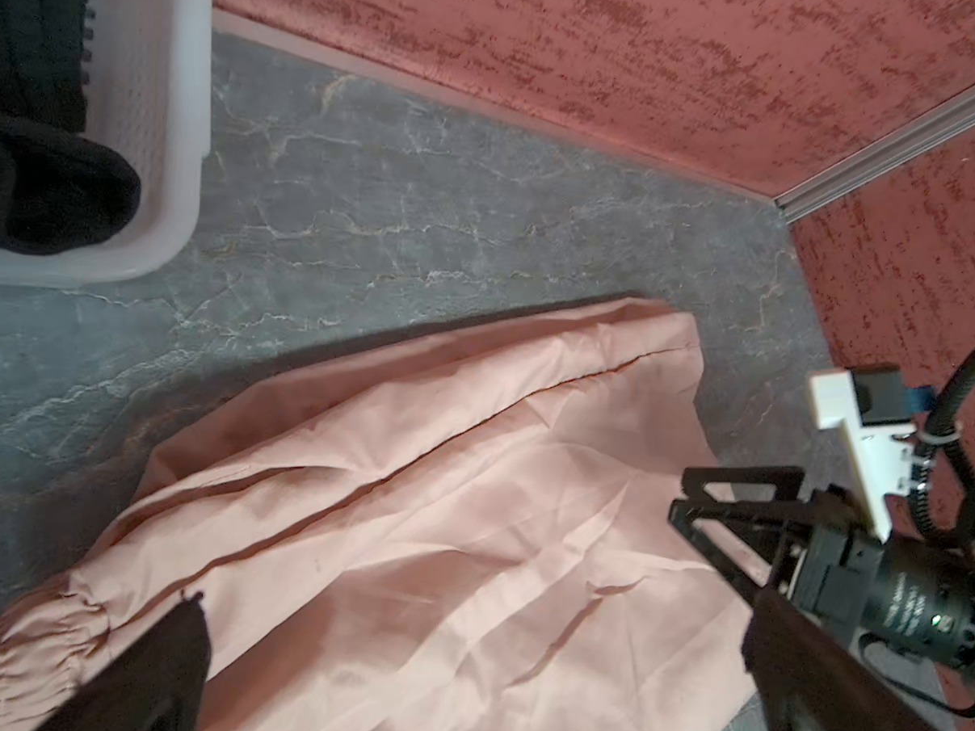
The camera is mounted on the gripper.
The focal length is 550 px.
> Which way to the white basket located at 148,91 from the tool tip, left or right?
From what I can see, left.
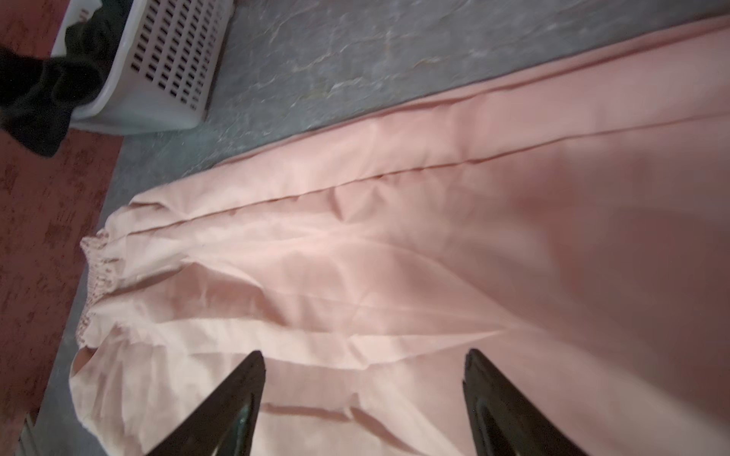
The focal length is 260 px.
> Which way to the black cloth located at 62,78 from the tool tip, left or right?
From what I can see, left.
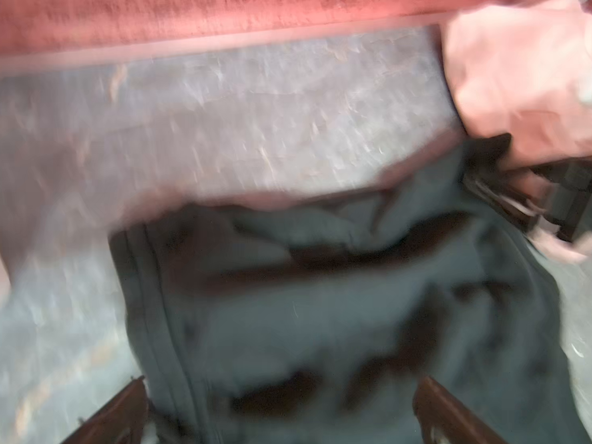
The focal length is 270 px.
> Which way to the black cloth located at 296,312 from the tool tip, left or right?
From what I can see, right.
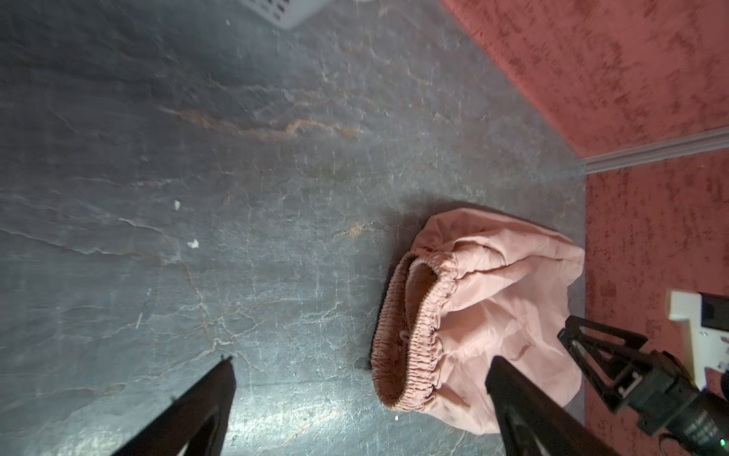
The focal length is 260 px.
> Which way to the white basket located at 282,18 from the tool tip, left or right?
From what I can see, left.
